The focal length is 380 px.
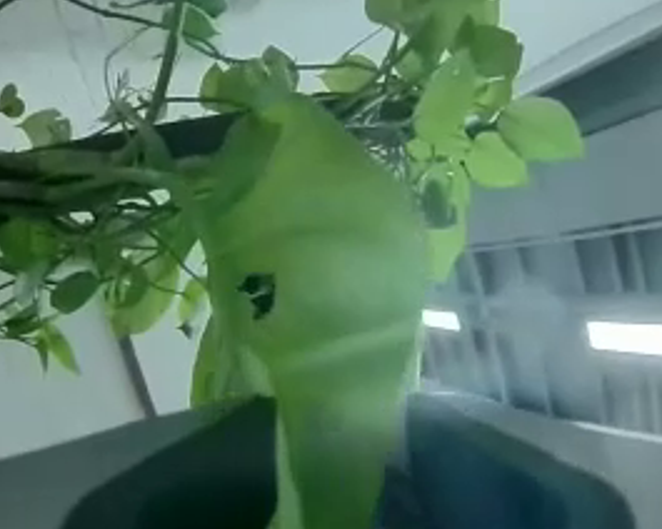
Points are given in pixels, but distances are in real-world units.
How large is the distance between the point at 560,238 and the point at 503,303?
4.224 ft

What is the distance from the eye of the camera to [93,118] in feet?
3.029

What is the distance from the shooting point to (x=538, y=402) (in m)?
3.418

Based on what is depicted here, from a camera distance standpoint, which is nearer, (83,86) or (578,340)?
(83,86)

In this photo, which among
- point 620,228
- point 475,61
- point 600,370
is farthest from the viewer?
point 600,370

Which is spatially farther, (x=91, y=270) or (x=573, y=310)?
(x=573, y=310)

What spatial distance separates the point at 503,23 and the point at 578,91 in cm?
162.5

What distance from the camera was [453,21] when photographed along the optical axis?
0.329 metres

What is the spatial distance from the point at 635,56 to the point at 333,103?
7.890 ft

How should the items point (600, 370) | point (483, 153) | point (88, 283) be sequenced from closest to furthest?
1. point (88, 283)
2. point (483, 153)
3. point (600, 370)

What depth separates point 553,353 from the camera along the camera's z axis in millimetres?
3082

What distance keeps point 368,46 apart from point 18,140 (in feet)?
3.334

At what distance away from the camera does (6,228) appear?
351 millimetres

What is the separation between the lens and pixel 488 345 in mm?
3827

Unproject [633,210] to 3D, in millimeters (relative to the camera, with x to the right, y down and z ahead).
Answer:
(1738, -261, 1795)

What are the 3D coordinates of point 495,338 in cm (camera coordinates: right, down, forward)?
(168.2, 78.8, 369.6)

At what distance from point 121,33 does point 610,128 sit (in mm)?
2364

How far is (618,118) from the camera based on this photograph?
1928 millimetres

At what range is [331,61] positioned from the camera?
3.253 feet

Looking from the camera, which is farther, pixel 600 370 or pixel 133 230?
pixel 600 370

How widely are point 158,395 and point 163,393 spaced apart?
65 millimetres

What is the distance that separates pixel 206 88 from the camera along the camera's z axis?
24.53 inches

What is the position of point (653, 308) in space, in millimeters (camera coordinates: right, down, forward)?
(2211, 371, 2138)
